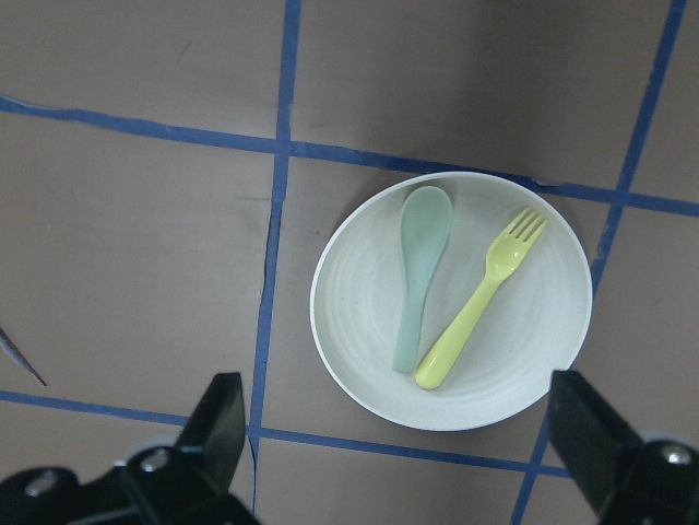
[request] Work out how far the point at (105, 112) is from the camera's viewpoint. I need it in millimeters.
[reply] 346 millimeters
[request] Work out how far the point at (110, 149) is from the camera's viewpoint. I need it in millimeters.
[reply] 354 millimeters
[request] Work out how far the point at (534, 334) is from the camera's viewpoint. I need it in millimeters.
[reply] 393 millimeters
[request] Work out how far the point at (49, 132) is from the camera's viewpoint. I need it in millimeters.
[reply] 350 millimeters
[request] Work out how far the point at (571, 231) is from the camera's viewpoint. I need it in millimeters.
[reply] 343 millimeters
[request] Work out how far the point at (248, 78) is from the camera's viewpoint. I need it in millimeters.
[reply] 338 millimeters
